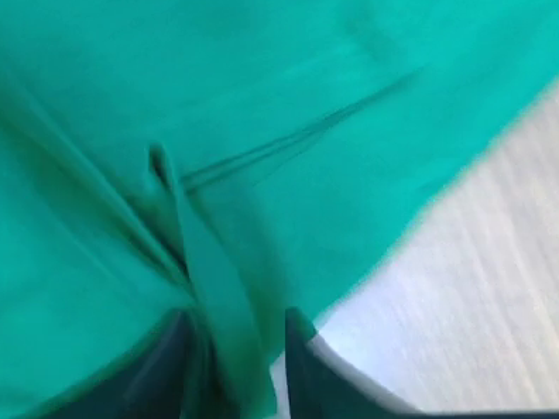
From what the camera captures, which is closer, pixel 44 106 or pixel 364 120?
pixel 44 106

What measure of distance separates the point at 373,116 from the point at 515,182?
0.202ft

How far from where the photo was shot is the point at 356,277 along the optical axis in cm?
20.4

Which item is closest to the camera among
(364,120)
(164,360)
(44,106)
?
(164,360)

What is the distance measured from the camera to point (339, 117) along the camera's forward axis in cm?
19.8

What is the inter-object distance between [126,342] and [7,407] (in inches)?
1.89

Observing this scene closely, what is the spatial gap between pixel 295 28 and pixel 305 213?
0.06 metres

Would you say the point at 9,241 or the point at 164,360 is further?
the point at 9,241

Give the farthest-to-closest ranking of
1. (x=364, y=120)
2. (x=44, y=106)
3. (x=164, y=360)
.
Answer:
1. (x=364, y=120)
2. (x=44, y=106)
3. (x=164, y=360)

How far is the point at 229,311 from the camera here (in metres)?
0.19

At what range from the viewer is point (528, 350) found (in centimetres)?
22.0

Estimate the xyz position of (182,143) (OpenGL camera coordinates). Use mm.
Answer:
(-33, 22, -187)

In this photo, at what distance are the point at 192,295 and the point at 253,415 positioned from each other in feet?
0.17

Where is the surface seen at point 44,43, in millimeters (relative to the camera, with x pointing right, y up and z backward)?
(-76, 54, -179)

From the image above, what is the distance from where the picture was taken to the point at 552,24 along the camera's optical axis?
0.20 m

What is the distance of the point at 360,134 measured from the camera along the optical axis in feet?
0.65

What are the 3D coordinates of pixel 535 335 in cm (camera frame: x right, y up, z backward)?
(10.1, -5.0, -21.9)

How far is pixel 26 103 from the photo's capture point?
17.7cm

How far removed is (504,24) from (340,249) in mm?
98

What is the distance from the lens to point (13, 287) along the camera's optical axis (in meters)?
0.18

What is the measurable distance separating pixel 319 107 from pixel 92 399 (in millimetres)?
135

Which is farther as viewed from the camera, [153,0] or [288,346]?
[153,0]

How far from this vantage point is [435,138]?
0.20 meters
